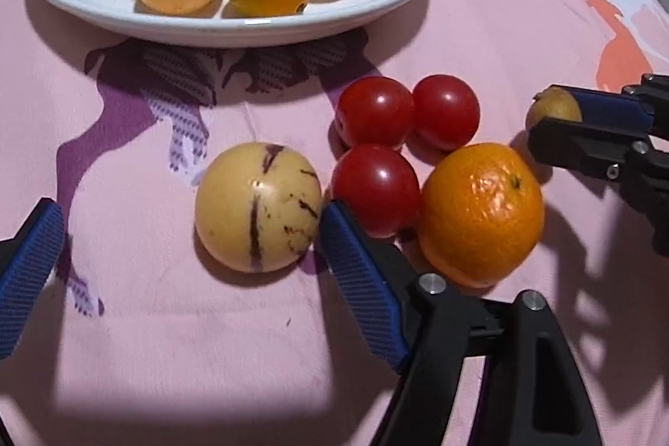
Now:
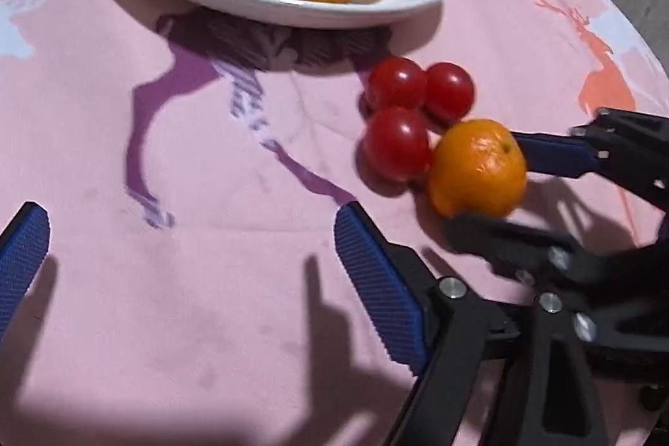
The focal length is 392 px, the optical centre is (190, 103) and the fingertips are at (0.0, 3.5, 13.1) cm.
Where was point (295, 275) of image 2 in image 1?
[246, 360]
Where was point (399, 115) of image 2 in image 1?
[376, 155]
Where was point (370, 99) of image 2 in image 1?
[341, 130]
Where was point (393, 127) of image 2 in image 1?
[369, 171]
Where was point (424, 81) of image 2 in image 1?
[409, 104]
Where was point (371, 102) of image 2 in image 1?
[342, 135]
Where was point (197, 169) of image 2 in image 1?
[130, 242]
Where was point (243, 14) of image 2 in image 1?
[178, 42]
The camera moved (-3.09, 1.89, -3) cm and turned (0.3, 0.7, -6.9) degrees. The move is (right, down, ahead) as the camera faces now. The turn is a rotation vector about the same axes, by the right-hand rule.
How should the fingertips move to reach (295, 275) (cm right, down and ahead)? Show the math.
Match in image 1: (246, 360)
Lens distortion: too large to triangulate
Depth by eye ≈ 13.0 cm
Right of the camera ≈ 3.8 cm
Down from the camera ≈ 6.3 cm
From the fingertips = (right, down, depth) − fingertips = (3.8, 6.3, 13.0) − (0.0, 3.5, 13.1) = (3.8, 2.8, -0.1) cm
Is that point where the fingertips would close? no
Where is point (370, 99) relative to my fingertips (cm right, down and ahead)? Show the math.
Match in image 1: (341, 130)
Lens distortion: significant, but it mostly cancels in the depth
With the camera's turn undone = (341, 130) rotated by (-0.3, -0.7, 6.9) degrees = (331, 150)
Disparity in y = 150 − 99 = 51 px
Pixels from centre = 150 − 103 = 47 px
Depth = (focal length × move down − pixels from centre × move ahead) ÷ disparity = (392 × 1.89 − 47 × (-3)) ÷ 51 = (740.88 − (-141)) ÷ 51 = 881.88 ÷ 51 = 17.3 cm
Right of the camera ≈ 8.6 cm
Down from the camera ≈ -0.2 cm
From the fingertips = (right, down, depth) − fingertips = (8.6, -0.2, 17.3) − (0.0, 3.5, 13.1) = (8.6, -3.7, 4.2) cm
Is that point where the fingertips would close? no
